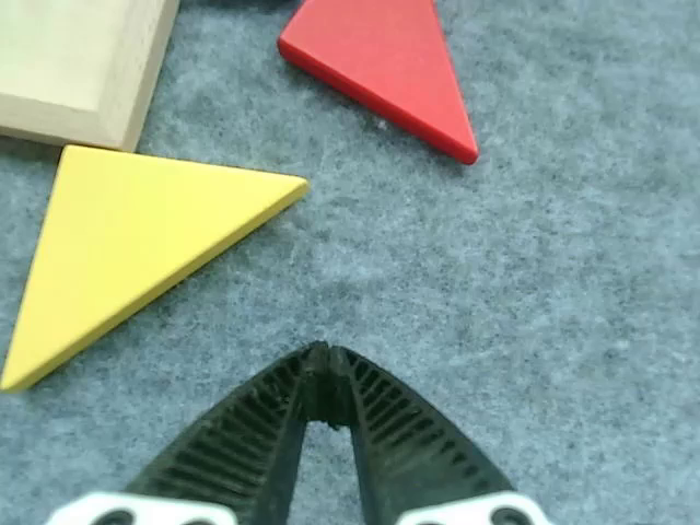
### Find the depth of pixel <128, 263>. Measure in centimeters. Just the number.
12.9

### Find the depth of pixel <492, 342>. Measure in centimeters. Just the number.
14.1

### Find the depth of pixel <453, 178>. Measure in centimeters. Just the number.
14.9

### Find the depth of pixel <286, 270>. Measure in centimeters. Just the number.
14.1

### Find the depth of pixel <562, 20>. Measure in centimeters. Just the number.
16.0

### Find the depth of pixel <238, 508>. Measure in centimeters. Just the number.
7.5

